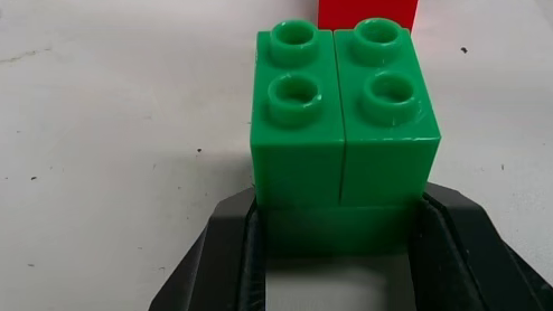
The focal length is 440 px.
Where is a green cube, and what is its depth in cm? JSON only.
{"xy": [392, 134], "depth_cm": 7.7}
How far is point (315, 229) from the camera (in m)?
0.094
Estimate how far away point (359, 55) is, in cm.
9.1
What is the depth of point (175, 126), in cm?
12.2
